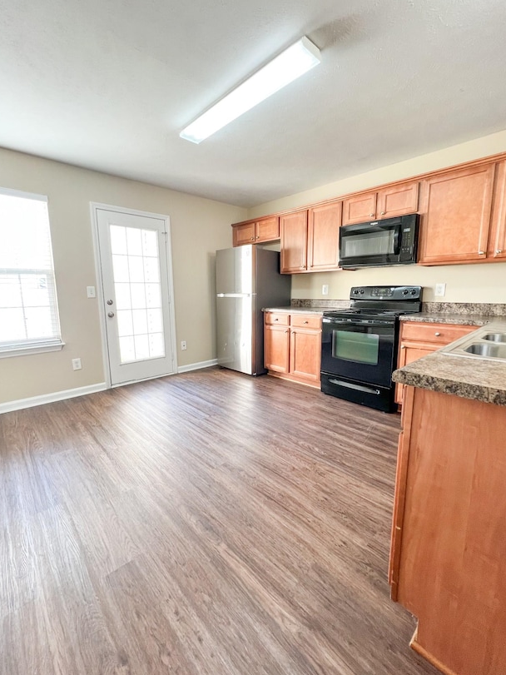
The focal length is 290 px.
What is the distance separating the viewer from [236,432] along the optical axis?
2421 mm

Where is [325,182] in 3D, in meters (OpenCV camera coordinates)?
(0.90, -1.92, 3.59)

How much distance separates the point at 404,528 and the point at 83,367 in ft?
11.1

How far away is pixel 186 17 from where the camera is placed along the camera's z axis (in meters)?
1.37

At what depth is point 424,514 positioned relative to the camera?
891 mm

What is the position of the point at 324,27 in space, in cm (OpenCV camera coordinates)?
(36, -155, 144)

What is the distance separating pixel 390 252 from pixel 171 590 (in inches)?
117

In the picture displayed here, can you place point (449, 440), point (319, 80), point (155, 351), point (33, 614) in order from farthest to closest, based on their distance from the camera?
1. point (155, 351)
2. point (319, 80)
3. point (33, 614)
4. point (449, 440)

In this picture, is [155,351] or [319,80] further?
[155,351]

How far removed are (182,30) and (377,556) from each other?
2666 mm

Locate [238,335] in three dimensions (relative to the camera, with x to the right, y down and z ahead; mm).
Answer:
(-202, -40, 4055)

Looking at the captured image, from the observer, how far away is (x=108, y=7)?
1.32 metres

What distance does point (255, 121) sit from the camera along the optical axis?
2.19m

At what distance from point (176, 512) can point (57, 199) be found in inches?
125

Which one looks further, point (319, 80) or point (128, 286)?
point (128, 286)

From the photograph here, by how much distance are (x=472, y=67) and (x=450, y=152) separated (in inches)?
45.6

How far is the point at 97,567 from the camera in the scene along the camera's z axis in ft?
4.16

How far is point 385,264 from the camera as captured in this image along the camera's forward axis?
2895mm

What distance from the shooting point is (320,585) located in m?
1.18

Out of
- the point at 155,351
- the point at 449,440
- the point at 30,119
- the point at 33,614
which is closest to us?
the point at 449,440

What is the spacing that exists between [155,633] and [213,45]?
2.62 meters

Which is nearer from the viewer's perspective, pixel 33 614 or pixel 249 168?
pixel 33 614

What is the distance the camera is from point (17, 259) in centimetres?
280
